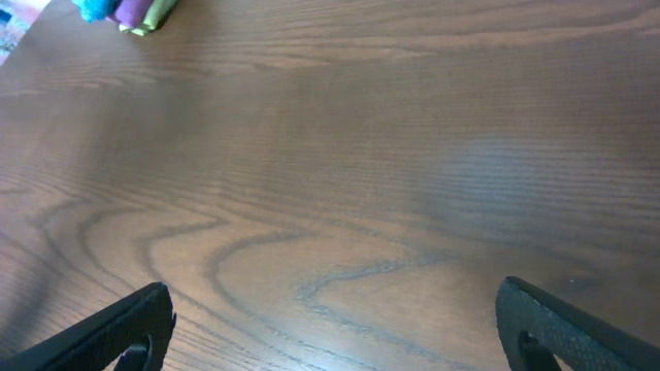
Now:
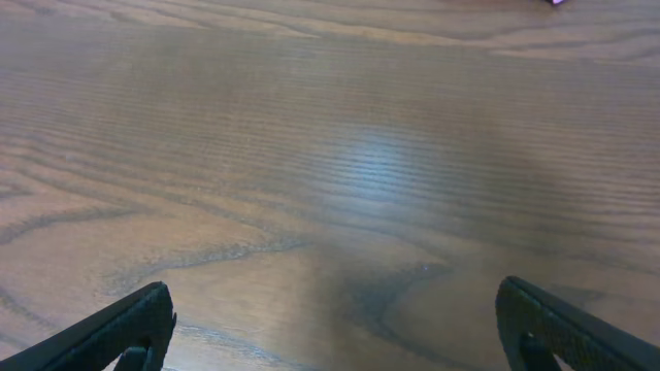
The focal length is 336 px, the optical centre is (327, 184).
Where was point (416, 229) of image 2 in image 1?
[557, 242]
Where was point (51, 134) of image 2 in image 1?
[232, 175]
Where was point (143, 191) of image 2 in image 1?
[306, 216]
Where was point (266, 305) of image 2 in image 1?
[419, 311]
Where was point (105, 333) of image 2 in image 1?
on the gripper
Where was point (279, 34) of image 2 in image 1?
[396, 58]
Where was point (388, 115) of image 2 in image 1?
[516, 127]
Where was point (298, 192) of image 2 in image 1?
[435, 210]
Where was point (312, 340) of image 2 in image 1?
[464, 343]
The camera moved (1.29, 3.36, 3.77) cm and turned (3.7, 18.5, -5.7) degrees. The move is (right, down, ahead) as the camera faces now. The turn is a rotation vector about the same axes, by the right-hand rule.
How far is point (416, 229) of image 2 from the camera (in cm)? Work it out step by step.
Match in image 1: (557, 242)
Lens distortion: small
Corrected for the turn = (557, 242) rotated by (-3.7, -18.5, 5.7) degrees = (418, 270)
Shift in y = 270 - 229 = 41 px
Pixels from centre = 270 - 184 = 86 px
Depth = (focal length × move down - pixels from centre × move ahead) / shift = (336 × 3.36 - 86 × 3.77) / 41 = (1128.96 - 324.22) / 41 = 804.74 / 41 = 19.6 cm
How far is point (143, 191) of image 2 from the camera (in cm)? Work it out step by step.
Match in image 1: (306, 216)
Lens distortion: small
Corrected for the turn = (306, 216) rotated by (-3.7, -18.5, 5.7) degrees = (186, 233)
Shift in x = 186 - 143 = 43 px
Pixels from centre = 186 - 327 = -141 px
Depth = (focal length × move right - pixels from centre × move ahead) / shift = (336 × 1.29 - (-141) × 3.77) / 43 = (433.44 - (-531.57)) / 43 = 965.01 / 43 = 22.4 cm
